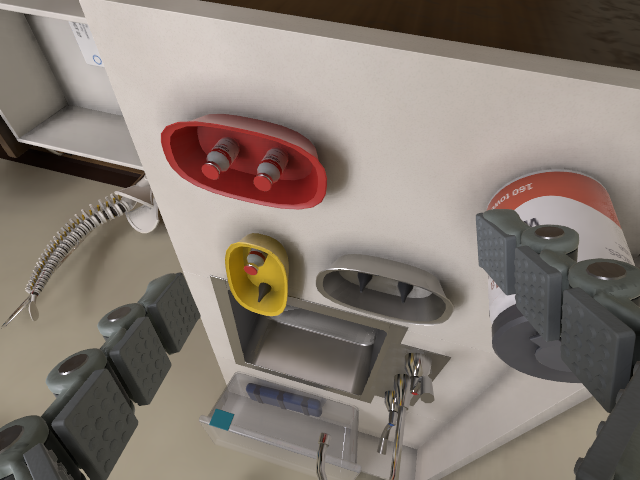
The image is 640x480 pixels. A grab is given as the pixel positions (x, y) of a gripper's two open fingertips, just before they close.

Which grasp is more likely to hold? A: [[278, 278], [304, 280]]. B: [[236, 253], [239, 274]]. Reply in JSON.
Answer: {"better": "A", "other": "too_narrow"}

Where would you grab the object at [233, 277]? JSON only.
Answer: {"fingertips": [[221, 261], [254, 268]]}

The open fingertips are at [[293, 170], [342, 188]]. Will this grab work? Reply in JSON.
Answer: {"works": true}

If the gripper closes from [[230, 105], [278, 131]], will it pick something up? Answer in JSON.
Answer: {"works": false, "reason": "finger_hits_object"}

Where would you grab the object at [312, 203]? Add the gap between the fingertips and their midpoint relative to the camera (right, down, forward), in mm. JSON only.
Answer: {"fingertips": [[240, 92], [246, 139]], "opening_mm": 55, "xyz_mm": [-82, -131, 396]}

